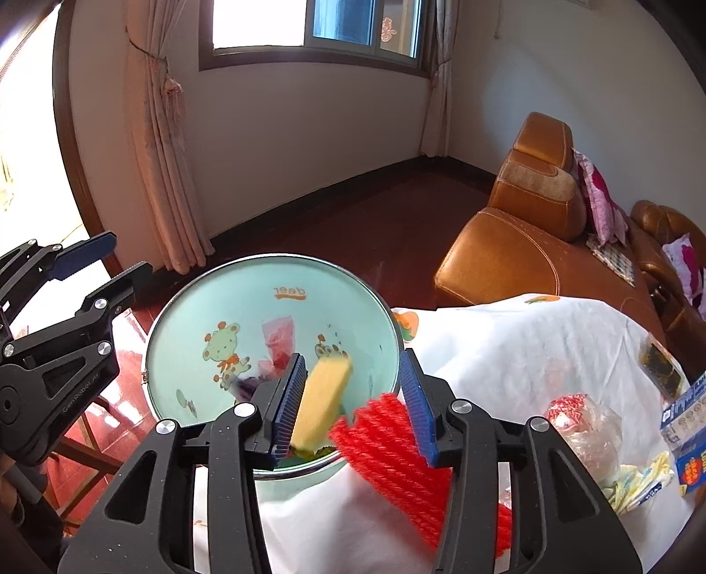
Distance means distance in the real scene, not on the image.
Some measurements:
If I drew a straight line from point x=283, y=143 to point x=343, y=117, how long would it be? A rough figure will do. 44 cm
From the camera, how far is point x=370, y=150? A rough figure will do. 169 cm
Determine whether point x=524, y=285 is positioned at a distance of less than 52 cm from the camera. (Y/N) N
